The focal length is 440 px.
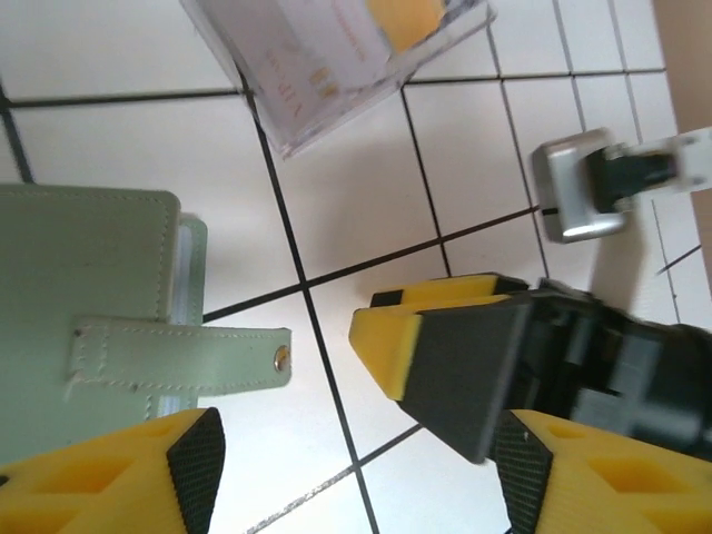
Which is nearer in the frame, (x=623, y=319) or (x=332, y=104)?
(x=623, y=319)

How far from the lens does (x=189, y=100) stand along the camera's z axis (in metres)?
0.201

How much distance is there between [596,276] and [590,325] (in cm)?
4.0

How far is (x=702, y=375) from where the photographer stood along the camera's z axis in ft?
0.488

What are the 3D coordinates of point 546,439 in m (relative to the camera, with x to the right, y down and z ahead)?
(0.033, 0.029, 0.075)

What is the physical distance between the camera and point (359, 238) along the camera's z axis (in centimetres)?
24.6

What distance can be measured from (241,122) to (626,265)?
0.178m

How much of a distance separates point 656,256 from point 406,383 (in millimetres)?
407

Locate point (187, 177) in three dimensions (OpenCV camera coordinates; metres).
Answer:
(-0.075, -0.042, 0.198)

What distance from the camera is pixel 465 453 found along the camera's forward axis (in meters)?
0.154

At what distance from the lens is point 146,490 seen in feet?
0.206

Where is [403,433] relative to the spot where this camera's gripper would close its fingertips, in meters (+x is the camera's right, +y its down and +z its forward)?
(0.027, 0.060, 0.159)

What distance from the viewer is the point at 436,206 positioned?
0.919 ft

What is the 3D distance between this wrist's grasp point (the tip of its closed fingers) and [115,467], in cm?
4.6

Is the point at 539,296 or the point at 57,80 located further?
the point at 57,80

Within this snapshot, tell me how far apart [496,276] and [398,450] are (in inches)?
4.52

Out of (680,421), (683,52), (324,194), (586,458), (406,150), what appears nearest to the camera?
(586,458)

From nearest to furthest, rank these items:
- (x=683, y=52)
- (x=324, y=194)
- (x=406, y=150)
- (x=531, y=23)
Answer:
(x=324, y=194) < (x=406, y=150) < (x=531, y=23) < (x=683, y=52)

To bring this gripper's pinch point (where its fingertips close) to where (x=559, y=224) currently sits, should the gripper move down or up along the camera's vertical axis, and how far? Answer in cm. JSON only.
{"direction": "up", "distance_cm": 5.2}

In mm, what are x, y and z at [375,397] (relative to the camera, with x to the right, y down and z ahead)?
(12, 71, 244)

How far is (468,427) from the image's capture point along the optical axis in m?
0.152

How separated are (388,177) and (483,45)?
0.143 m

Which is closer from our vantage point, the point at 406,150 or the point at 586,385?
the point at 586,385

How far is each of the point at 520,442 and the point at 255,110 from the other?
0.193 meters

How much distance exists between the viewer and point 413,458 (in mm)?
255

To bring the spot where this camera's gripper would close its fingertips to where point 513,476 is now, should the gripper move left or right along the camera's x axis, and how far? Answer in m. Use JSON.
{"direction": "right", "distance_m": 0.030}

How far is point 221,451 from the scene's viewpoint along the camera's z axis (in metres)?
0.094
